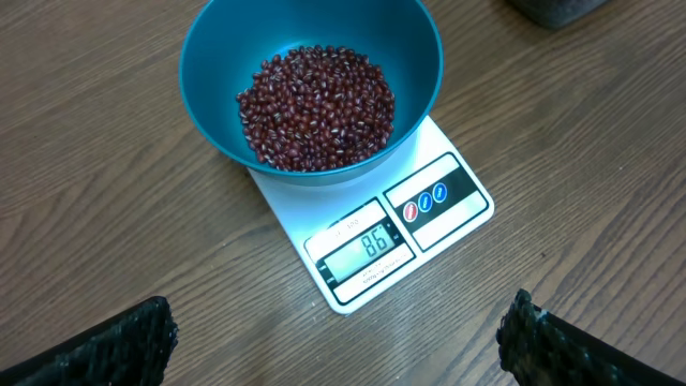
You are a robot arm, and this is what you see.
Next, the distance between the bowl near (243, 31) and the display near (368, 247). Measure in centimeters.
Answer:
Approx. 18.8 centimeters.
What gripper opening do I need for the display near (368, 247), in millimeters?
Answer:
Approx. 21 millimeters.
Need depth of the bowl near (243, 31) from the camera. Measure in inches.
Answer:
Approx. 10.4 inches.
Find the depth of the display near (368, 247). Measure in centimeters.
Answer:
Approx. 26.3 centimeters.
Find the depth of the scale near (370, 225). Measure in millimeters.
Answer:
Approx. 267 millimeters.
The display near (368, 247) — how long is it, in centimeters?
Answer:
Approx. 5.2 centimeters.
